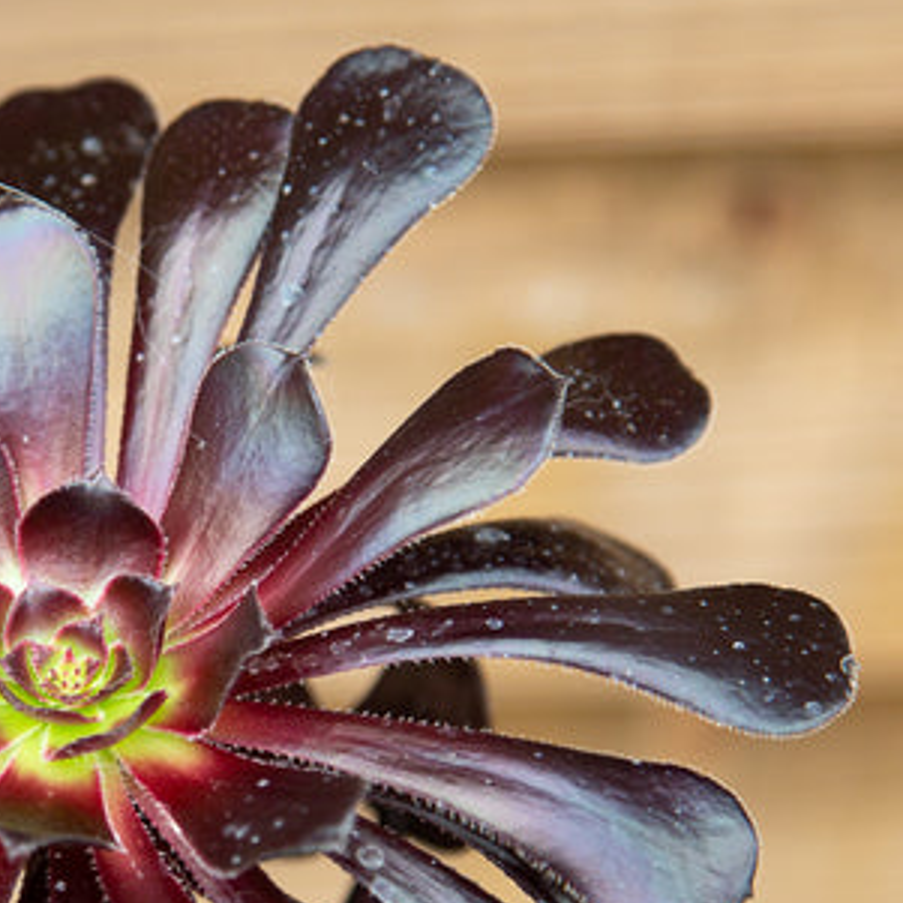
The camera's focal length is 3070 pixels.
How far do you reckon the dark purple leaf at pixel (628, 646) is from the aeonium succulent rosette at pixel (73, 757)?
=> About 5.8 cm.
